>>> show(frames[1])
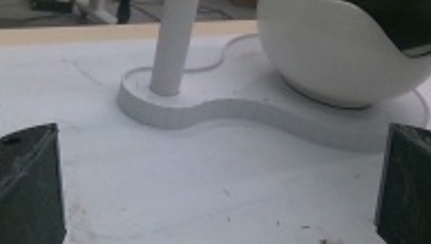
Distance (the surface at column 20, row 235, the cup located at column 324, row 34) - 26 centimetres
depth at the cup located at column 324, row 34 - 31 centimetres
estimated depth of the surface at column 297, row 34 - 32 centimetres
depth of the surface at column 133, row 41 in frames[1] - 42 centimetres
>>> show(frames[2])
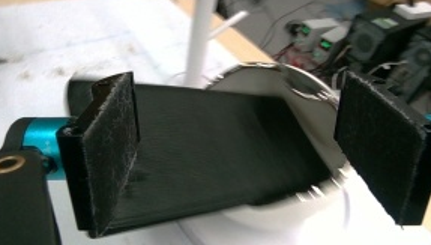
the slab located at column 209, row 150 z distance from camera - 21 centimetres
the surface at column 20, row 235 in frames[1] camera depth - 8 centimetres
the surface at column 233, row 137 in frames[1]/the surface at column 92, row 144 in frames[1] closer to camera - the surface at column 92, row 144 in frames[1]
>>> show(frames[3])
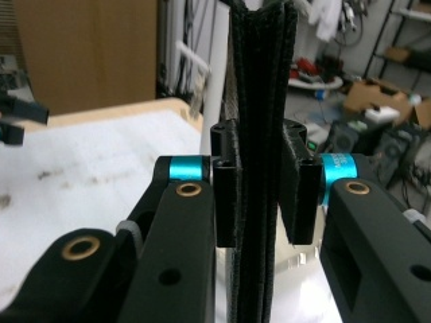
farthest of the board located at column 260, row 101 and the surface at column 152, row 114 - the surface at column 152, row 114
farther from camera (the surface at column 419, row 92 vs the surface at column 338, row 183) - the surface at column 419, row 92
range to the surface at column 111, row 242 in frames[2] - 26 centimetres
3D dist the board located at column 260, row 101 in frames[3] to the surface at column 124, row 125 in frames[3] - 55 centimetres
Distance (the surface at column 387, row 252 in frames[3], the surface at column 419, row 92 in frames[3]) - 323 centimetres
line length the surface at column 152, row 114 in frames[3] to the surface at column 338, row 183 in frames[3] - 61 centimetres
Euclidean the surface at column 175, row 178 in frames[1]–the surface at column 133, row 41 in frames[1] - 18 centimetres
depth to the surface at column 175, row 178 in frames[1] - 27 centimetres
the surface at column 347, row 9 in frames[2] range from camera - 237 centimetres
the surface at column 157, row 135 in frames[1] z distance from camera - 30 centimetres
